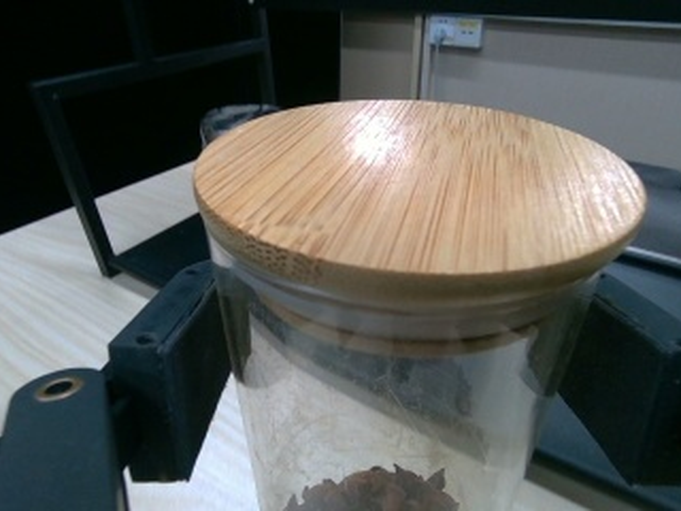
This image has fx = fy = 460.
Prompt: Checking: how far is the jar at <403, 320> from my camera right now?
a: 7.6 centimetres b: 5.2 centimetres
Response: b: 5.2 centimetres

Prompt: Along the viewing direction, how far away is the surface at <426, 405>?
a: 3.9 centimetres b: 5.9 centimetres
Response: b: 5.9 centimetres

Prompt: Find the depth of the surface at <405, 118>.
a: 9.2 centimetres b: 2.6 centimetres c: 1.4 centimetres d: 4.9 centimetres
Response: a: 9.2 centimetres

